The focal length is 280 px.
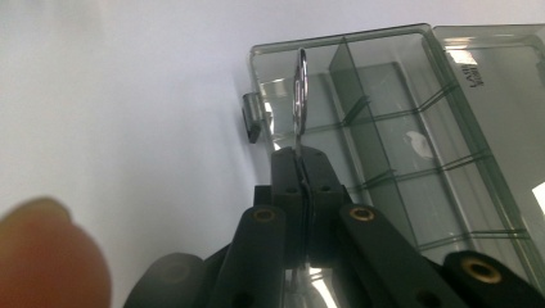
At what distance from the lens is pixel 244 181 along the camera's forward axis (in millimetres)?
191

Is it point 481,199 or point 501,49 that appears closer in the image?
point 481,199

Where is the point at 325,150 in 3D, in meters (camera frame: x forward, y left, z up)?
(0.201, -0.039, 0.002)

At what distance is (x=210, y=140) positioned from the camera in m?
0.198

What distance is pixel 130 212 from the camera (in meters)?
0.179

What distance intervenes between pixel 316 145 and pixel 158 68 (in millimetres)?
133

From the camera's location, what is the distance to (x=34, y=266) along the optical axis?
0.166 metres

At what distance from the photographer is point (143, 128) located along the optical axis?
0.197 meters

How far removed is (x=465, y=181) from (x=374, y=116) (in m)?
0.076

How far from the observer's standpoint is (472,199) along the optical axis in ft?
0.612

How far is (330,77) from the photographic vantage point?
218mm

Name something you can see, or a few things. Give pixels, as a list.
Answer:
- thin metal ring (300, 90)

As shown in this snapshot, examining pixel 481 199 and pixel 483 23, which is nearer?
pixel 481 199

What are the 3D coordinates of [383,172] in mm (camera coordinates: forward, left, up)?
(167, -67, -11)

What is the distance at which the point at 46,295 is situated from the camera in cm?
16.2

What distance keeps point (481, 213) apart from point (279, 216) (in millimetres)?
176

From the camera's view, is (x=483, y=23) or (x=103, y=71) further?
(x=483, y=23)

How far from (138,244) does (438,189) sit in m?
0.206
